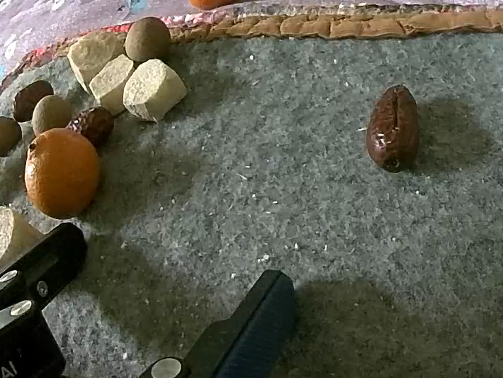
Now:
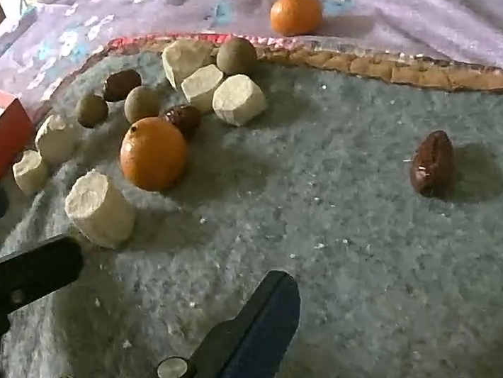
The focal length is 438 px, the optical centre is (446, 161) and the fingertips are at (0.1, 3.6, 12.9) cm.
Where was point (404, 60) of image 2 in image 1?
[344, 11]
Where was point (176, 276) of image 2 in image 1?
[102, 322]
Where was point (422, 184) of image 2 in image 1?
[384, 156]
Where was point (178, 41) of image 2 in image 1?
[87, 37]
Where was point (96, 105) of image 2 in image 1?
[9, 128]
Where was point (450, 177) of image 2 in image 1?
[418, 142]
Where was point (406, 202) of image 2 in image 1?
[367, 182]
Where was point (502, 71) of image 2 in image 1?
[464, 8]
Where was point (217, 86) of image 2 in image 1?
[127, 78]
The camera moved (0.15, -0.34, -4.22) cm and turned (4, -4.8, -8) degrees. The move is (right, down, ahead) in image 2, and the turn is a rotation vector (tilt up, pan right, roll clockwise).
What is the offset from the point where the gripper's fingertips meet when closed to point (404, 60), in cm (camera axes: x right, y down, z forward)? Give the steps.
Match in image 1: (344, 11)
Lens distortion: too large to triangulate
Depth ≈ 23.1 cm
Right of the camera = (x − centre x) × depth ÷ focal length = (404 − 446) × 23.1 ÷ 438 = -2.2 cm
Down from the camera = (y − centre y) × depth ÷ focal length = (60 − 161) × 23.1 ÷ 438 = -5.3 cm
From the fingertips = (right, down, depth) − fingertips = (-2.2, -5.3, 23.1) − (0.1, 3.6, 12.9) = (-2.3, -8.9, 10.2) cm
Between the fingers? no
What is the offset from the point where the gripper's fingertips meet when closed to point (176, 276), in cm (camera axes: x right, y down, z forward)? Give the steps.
Match in image 1: (102, 322)
Lens distortion: too large to triangulate
Depth ≈ 15.1 cm
Right of the camera ≈ -11.1 cm
Down from the camera ≈ 4.7 cm
From the fingertips = (right, down, depth) − fingertips = (-11.1, 4.7, 15.1) − (0.1, 3.6, 12.9) = (-11.2, 1.1, 2.2) cm
Between the fingers? no
